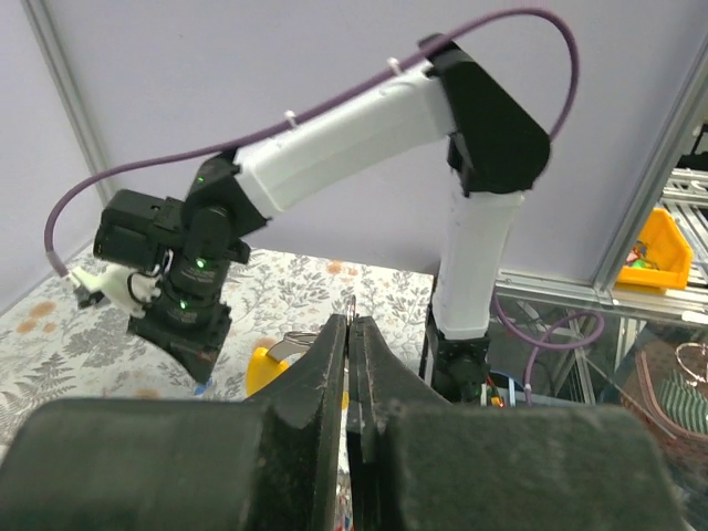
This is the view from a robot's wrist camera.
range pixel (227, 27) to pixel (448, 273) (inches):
21.4
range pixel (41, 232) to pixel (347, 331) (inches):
35.6
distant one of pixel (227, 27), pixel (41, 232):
pixel (41, 232)
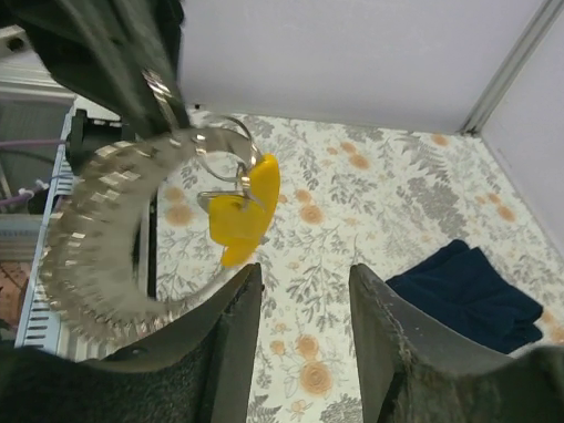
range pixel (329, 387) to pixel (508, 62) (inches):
30.6
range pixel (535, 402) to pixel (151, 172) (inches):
4.8
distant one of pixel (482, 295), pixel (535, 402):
pixel (482, 295)
